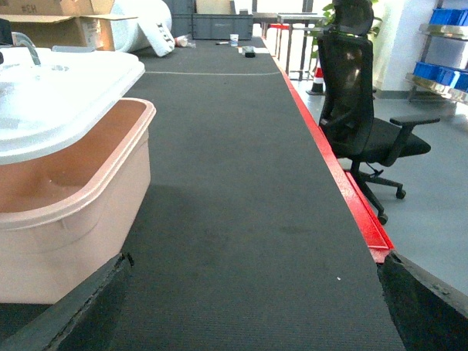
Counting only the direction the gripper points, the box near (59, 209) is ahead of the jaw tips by 12.6 cm.
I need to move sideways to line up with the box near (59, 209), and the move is 14.2 cm left.
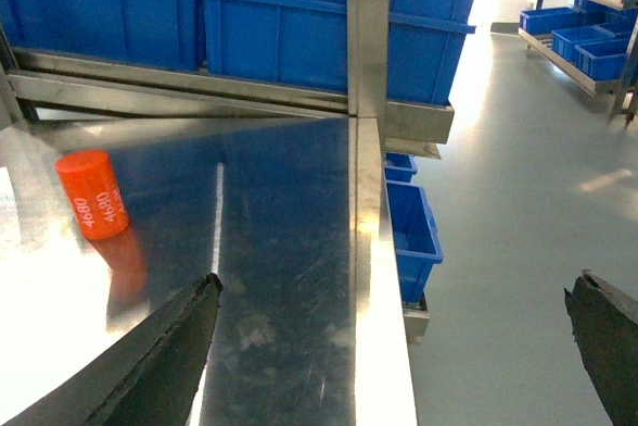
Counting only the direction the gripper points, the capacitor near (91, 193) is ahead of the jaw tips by 28.6 cm.
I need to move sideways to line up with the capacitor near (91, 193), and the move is 26.9 cm left.
